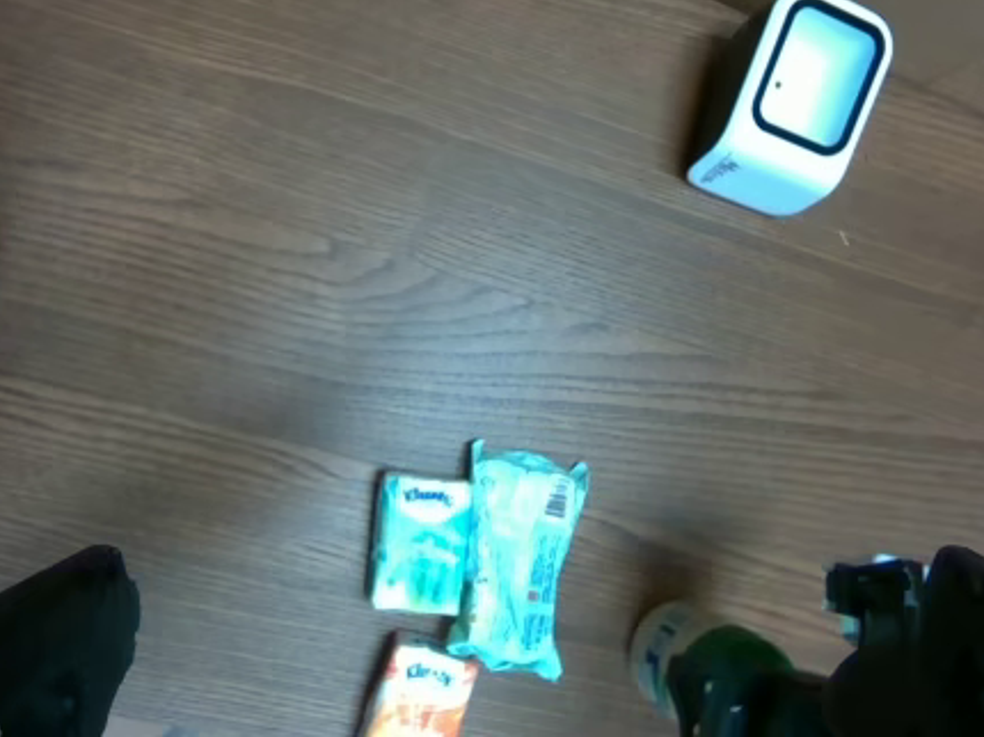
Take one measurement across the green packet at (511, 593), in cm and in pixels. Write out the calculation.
True span ≈ 12.4 cm
Edges: (501, 669), (531, 454)
Span in the image = √((531 - 501)² + (669 - 454)²) = 217 px
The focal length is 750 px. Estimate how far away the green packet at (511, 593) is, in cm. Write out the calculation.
Distance from the camera = focal length × true span / span in the image = 750 × 12.4 / 217 = 42.9 cm
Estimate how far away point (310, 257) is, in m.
0.446
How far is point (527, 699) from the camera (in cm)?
45.4
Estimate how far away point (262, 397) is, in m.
0.431
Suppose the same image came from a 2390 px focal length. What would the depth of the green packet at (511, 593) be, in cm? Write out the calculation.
Distance from the camera = focal length × true span / span in the image = 2390 × 12.4 / 217 = 136.6 cm
